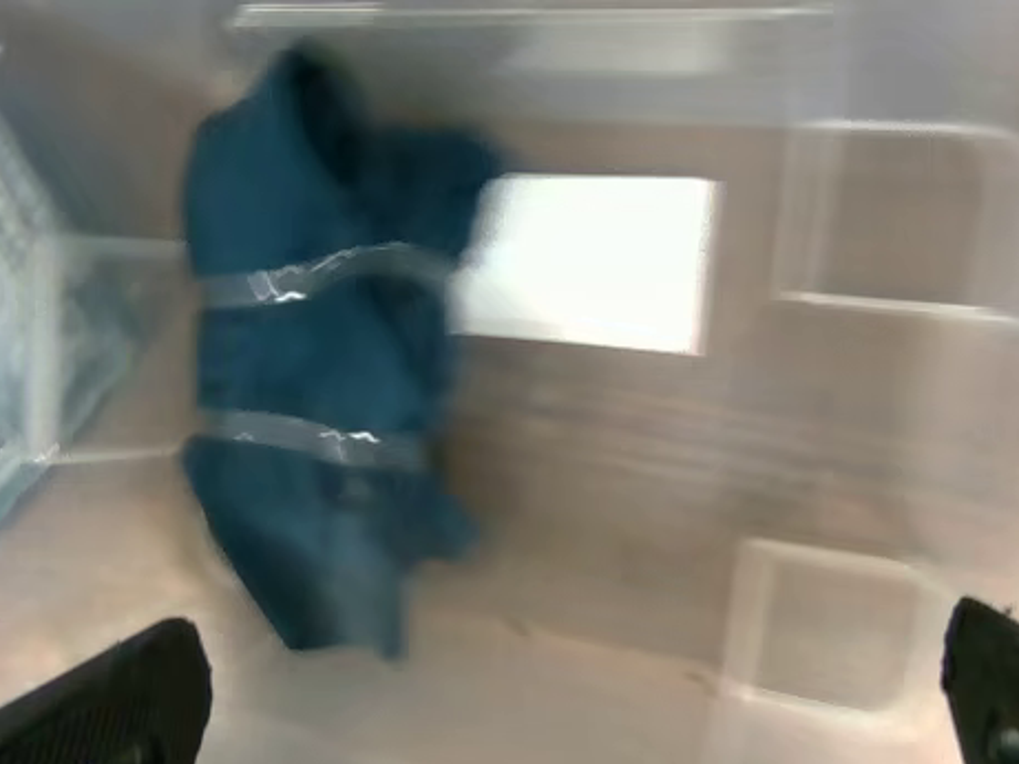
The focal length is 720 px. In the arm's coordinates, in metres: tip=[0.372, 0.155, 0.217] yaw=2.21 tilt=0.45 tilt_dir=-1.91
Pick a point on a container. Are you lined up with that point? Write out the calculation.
Container: at (944, 422)
Going straight down, the gripper lands at: (679, 445)
Error right in the image ≈ 0.105 m
Error up in the image ≈ 0.013 m
Image right, in the arm's axes = (cos(yaw), sin(yaw)) = (cos(2.21), sin(2.21)) = (-0.597, 0.803)
Image up, in the arm's axes = (-sin(yaw), cos(yaw)) = (-0.803, -0.597)
Move = error right × image right + error up × image up = 0.105 × (-0.597, 0.803) + 0.013 × (-0.803, -0.597) = (-0.073, 0.077) m
New position = tip + move = (0.372, 0.155) + (-0.073, 0.077) = (0.299, 0.232) m
Distance to move = √((-0.073)² + 0.077²) = 0.106 m
Lined up (within 0.02 m)? 0.106 ≥ 0.02, so no
